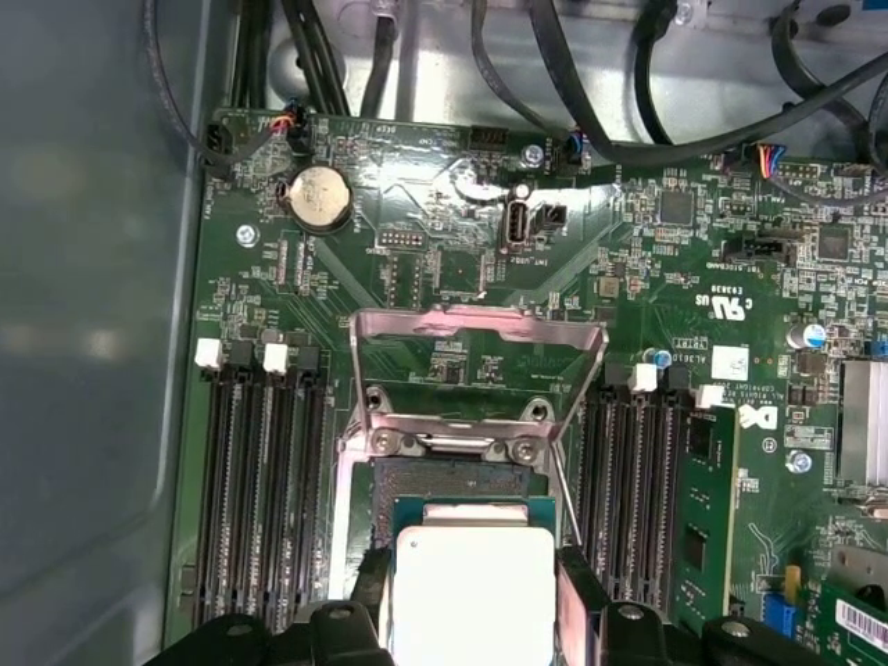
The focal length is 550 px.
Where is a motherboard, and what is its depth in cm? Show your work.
Pixel: (676, 322)
Opposite edges: (189, 377), (866, 397)
Apparent size = √((866 - 189)² + (397 - 377)²) = 677 px
Physical size ≈ 22.7 cm
Distance from the camera = focal length · physical size / apparent size = 550 · 22.7 / 677 = 18.4 cm
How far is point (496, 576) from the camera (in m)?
0.144
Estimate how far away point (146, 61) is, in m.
0.150
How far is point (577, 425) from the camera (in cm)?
18.6
